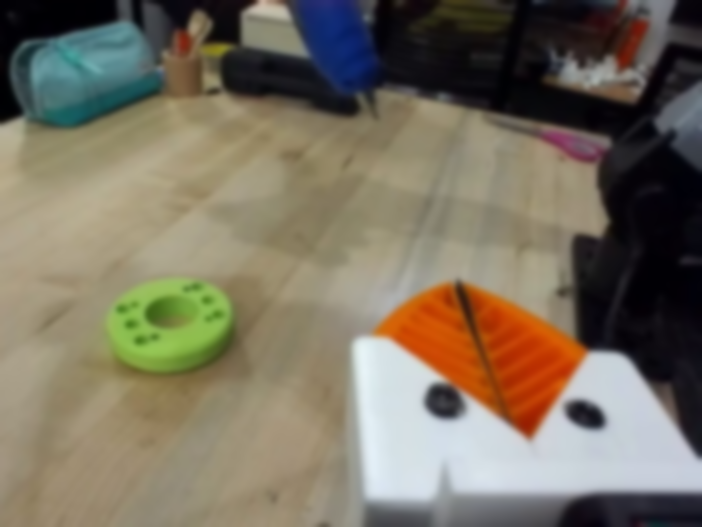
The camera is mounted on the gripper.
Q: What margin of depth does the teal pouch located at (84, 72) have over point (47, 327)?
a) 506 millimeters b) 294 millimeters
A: b)
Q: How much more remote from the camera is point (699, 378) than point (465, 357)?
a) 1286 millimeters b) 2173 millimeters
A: a)
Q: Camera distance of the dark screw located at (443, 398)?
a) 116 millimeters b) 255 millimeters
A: a)
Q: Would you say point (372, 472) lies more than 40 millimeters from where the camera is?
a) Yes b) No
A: a)
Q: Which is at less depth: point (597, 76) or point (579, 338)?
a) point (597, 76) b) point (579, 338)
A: b)
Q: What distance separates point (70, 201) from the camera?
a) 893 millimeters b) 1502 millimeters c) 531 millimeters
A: c)
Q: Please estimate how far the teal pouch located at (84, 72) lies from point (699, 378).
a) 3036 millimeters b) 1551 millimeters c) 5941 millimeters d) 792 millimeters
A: b)
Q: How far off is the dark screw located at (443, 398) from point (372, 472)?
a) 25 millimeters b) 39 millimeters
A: a)
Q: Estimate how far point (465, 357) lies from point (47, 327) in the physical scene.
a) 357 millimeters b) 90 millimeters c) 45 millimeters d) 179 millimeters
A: a)
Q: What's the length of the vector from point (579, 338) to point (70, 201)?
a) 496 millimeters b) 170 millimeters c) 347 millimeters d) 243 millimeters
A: a)
